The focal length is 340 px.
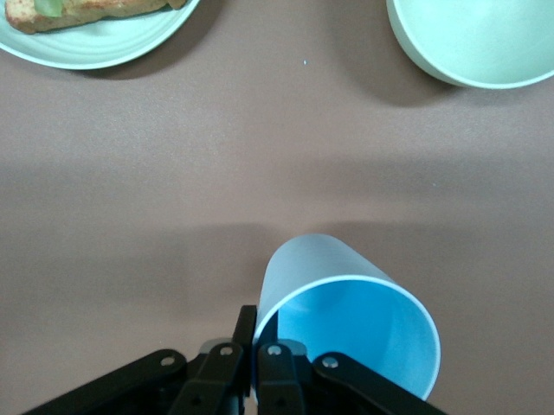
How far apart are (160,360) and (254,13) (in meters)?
0.230

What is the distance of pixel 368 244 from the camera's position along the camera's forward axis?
10.56 inches

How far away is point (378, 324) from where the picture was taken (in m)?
0.173

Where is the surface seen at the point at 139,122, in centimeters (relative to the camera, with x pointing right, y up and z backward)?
(-10.5, 6.7, -25.1)

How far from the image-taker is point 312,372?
11.1cm

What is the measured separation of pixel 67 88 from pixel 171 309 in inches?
7.40

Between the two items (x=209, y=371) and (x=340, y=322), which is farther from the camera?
(x=340, y=322)

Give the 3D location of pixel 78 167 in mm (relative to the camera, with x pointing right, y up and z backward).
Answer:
(-155, 34, -257)

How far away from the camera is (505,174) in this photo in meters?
0.258

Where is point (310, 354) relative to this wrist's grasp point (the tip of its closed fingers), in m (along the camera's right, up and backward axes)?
(0.027, -0.017, -0.020)

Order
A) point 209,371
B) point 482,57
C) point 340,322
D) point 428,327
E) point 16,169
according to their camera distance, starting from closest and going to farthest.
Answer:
1. point 209,371
2. point 428,327
3. point 340,322
4. point 482,57
5. point 16,169

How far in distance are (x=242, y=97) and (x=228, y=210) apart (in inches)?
3.39

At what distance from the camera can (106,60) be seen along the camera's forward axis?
222mm

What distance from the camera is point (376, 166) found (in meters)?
0.257

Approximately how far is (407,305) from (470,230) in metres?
0.161

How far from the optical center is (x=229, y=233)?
0.266 m

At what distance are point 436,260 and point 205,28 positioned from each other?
0.824 feet

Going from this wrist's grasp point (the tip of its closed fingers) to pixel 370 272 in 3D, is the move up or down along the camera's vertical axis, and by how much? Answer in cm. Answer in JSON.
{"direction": "up", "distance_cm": 3.9}

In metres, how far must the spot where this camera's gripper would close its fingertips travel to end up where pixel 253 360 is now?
0.033

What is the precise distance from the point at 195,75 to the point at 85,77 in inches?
3.20

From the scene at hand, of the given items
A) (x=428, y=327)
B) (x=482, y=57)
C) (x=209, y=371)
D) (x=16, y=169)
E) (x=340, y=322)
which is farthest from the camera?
(x=16, y=169)

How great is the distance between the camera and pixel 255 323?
144 mm

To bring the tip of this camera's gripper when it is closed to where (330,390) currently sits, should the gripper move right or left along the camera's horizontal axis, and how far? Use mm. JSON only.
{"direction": "right", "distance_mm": 26}

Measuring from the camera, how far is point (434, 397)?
0.294 m

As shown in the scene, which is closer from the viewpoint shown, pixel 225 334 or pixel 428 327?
pixel 428 327

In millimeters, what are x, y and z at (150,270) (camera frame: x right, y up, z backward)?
(-105, -48, -272)

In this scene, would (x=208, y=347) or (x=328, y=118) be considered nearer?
(x=208, y=347)
